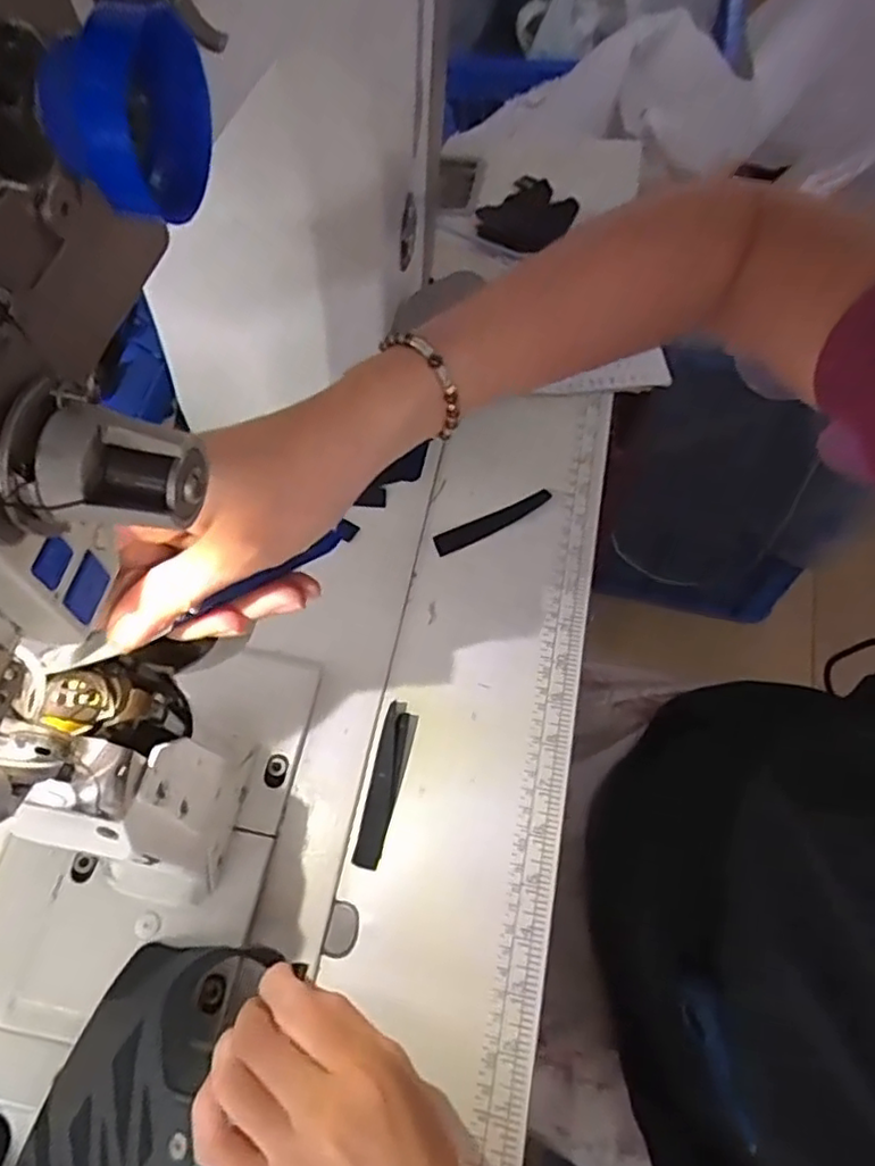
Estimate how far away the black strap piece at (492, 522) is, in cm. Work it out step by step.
Edge pixels: (435, 548), (551, 498)
Actual size ≈ 8.6 cm
Apparent size = √((551 - 435)² + (548 - 498)²) = 126 px
Focal length ≈ 700 px
Distance = focal length · actual size / apparent size = 700 · 8.6 / 126 = 47.8 cm
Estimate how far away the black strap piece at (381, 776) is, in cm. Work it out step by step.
Edge pixels: (405, 704), (363, 869)
Actual size ≈ 9.9 cm
Apparent size = √((405 - 363)² + (869 - 704)²) = 170 px
Distance = focal length · actual size / apparent size = 700 · 9.9 / 170 = 40.8 cm
